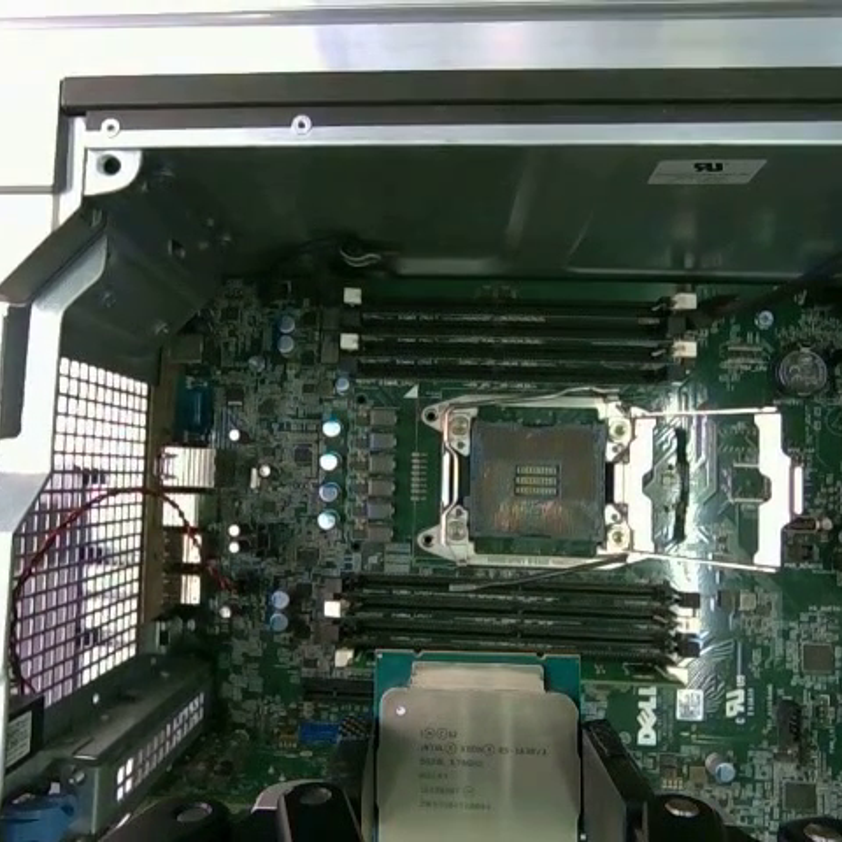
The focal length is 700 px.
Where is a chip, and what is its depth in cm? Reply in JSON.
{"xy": [535, 478], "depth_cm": 30.5}
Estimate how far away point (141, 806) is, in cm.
23.6
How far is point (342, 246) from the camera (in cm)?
27.9
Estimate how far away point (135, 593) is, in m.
0.277
